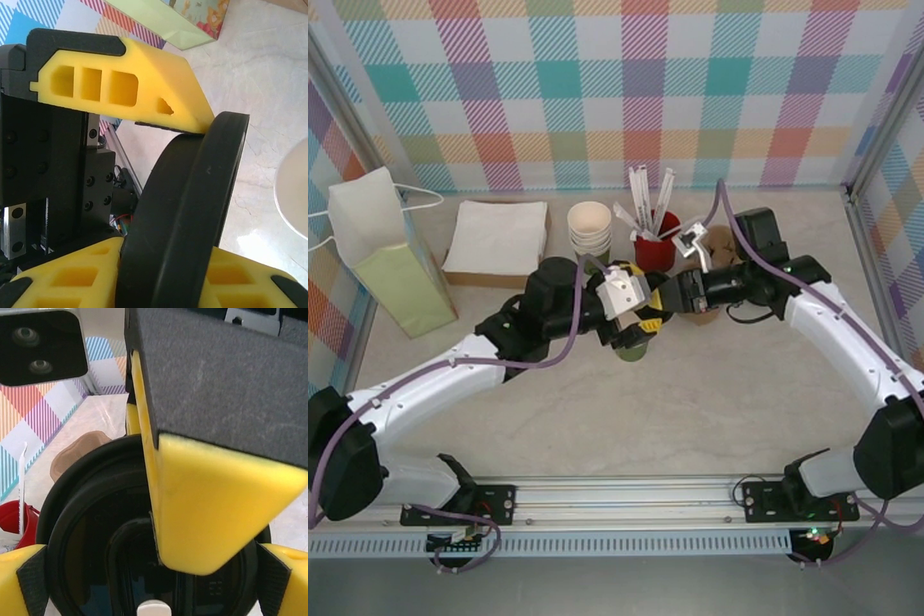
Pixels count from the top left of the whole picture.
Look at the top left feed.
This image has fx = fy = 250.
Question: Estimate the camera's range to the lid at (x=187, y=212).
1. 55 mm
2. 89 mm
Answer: 1. 55 mm

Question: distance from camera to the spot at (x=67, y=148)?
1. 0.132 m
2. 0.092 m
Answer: 1. 0.132 m

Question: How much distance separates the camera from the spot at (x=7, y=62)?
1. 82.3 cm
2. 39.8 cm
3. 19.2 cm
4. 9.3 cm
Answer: 4. 9.3 cm

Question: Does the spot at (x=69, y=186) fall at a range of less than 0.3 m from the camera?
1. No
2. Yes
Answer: 2. Yes

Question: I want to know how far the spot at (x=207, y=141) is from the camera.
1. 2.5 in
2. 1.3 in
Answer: 1. 2.5 in

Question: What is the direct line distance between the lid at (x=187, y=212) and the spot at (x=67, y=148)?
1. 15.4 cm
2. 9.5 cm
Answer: 2. 9.5 cm

